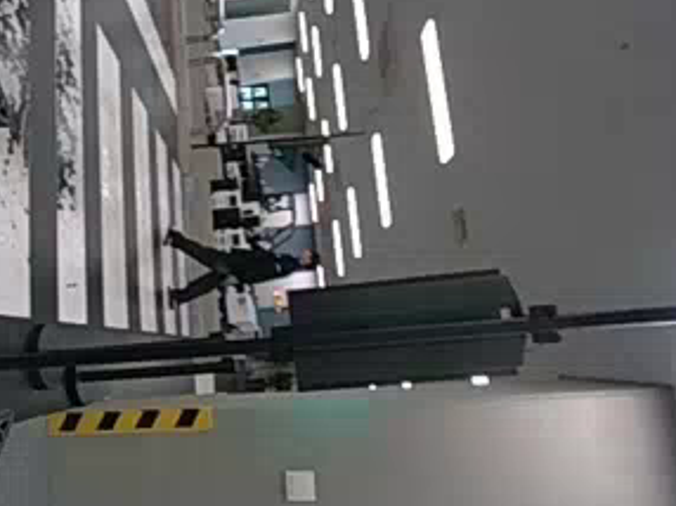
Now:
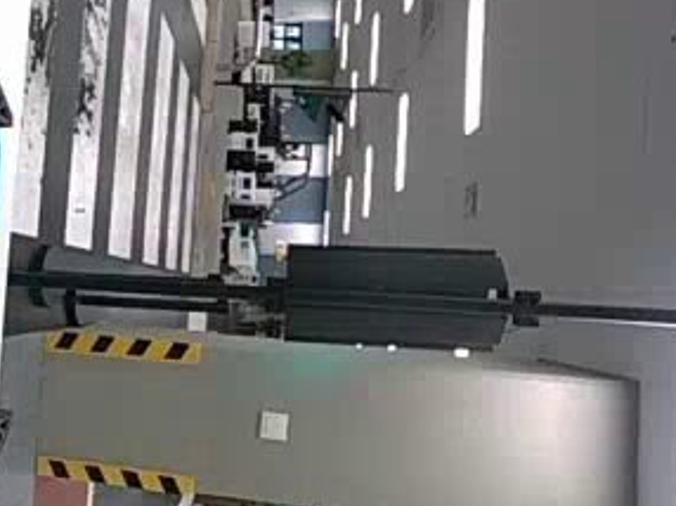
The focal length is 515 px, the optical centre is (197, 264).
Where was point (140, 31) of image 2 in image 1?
[113, 106]
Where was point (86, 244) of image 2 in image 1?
[81, 319]
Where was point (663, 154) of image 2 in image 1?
[641, 154]
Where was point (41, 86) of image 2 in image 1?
[20, 167]
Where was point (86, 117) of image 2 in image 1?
[68, 192]
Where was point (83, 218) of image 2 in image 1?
[76, 293]
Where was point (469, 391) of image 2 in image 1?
[498, 419]
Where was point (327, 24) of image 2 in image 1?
[290, 81]
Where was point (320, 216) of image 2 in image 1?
[312, 263]
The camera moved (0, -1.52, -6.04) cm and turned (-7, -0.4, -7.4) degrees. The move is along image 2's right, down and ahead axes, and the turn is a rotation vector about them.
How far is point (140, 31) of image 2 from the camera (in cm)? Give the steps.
In image 1: (113, 106)
Lens distortion: small
With the camera's turn undone = (113, 106) rotated by (7, 0.4, 7.4) degrees = (139, 25)
Disparity in y = 25 - 31 = -6 px, too small to triangulate
Depth by eye ≈ 391.4 cm
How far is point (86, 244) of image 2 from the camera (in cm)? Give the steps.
In image 1: (81, 319)
Lens distortion: small
With the camera's turn undone = (81, 319) rotated by (7, 0.4, 7.4) degrees = (83, 241)
Disparity in x = 83 - 86 = -3 px, too small to triangulate
Depth by eye ≈ 313.0 cm
